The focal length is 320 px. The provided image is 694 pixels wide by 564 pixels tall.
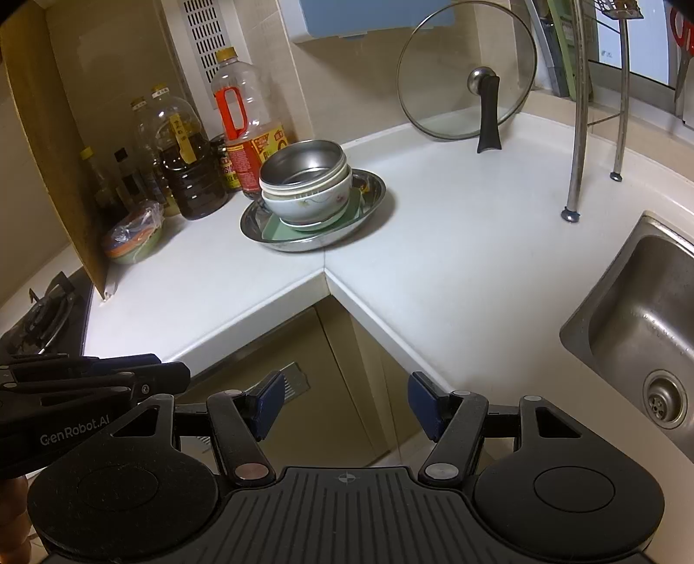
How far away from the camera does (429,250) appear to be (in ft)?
1.232

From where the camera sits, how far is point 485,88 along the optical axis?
0.459 meters

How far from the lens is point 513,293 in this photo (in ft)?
0.992

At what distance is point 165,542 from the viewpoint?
0.035 meters

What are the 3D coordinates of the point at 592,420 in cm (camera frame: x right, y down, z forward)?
(19.9, 9.5, 19.3)

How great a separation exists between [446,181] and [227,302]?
1.263ft

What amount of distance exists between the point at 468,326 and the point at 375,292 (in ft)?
0.342

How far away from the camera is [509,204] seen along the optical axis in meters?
0.416

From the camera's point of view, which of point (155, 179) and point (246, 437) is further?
point (155, 179)

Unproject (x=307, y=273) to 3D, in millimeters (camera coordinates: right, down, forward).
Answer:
(-44, -35, 388)

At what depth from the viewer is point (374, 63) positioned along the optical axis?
47.4 centimetres

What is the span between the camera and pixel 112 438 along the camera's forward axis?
5.8 cm

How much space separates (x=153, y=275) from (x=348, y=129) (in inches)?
16.84

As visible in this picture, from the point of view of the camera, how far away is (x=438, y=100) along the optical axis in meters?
0.579

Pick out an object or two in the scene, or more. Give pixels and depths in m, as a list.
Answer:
- stacked bowls (307, 182): 0.368 m

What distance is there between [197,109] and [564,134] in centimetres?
78.7

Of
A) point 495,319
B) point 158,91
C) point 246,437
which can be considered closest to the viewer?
point 246,437

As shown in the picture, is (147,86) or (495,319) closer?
(495,319)
